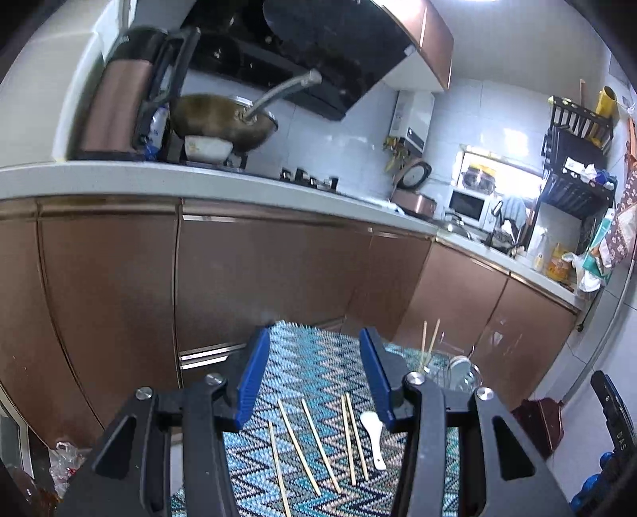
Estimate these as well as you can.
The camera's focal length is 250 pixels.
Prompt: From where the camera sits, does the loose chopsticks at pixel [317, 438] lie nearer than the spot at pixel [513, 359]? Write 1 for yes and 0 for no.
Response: 1

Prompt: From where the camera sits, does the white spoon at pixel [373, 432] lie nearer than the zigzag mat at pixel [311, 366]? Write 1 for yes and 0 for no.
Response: 1

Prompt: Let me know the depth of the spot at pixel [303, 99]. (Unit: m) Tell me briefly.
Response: From the viewpoint of this photo, the spot at pixel [303, 99] is 0.917 meters away.

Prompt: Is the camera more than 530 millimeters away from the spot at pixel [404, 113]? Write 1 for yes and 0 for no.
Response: 1

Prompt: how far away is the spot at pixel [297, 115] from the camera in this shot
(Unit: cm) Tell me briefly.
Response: Seen from the camera, the spot at pixel [297, 115] lies at a depth of 100.2 centimeters.

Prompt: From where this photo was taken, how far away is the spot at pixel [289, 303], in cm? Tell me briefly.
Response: Seen from the camera, the spot at pixel [289, 303] lies at a depth of 63.0 centimeters.

